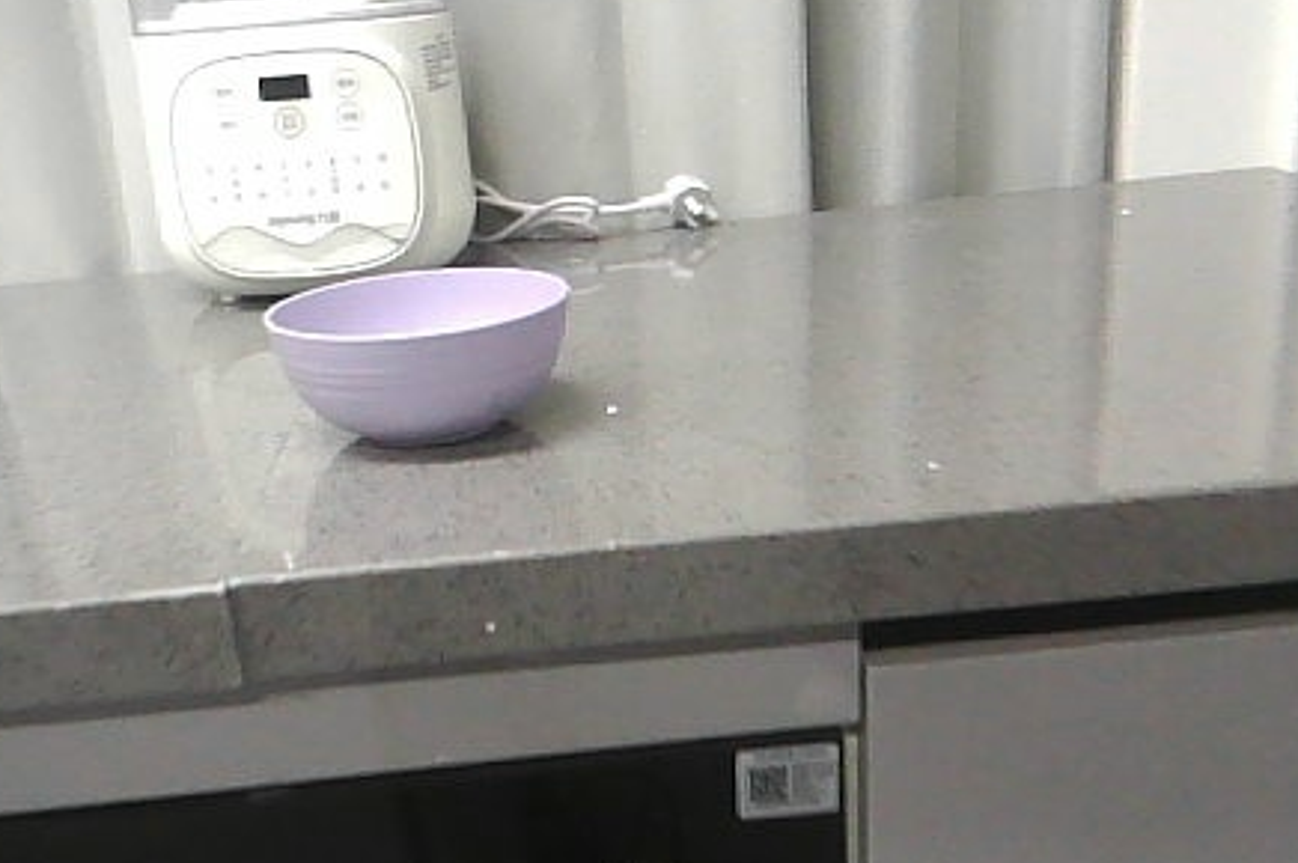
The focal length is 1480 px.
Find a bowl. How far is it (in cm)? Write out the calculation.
Position in the image: (418, 355)
Opposite edges: (284, 368), (557, 347)
Apparent span = sqrt((557 - 284)^2 + (368 - 347)^2) = 274 px
Actual span: about 11.5 cm
Depth = focal length * actual span / apparent span = 1480 * 11.5 / 274 = 62.1 cm
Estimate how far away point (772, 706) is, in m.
0.563
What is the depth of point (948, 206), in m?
1.094
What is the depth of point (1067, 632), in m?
0.560
